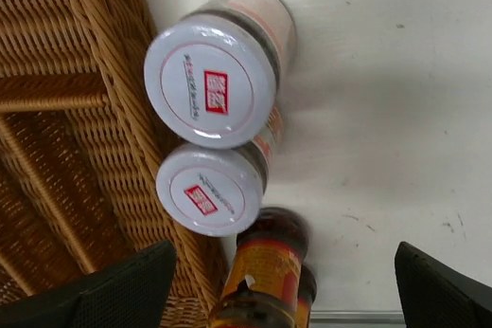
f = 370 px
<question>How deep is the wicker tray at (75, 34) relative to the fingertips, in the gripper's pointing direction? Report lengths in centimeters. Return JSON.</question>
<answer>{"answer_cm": 16.4}</answer>
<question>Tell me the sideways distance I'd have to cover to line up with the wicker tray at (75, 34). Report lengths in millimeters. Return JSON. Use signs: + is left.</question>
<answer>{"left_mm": 146}</answer>
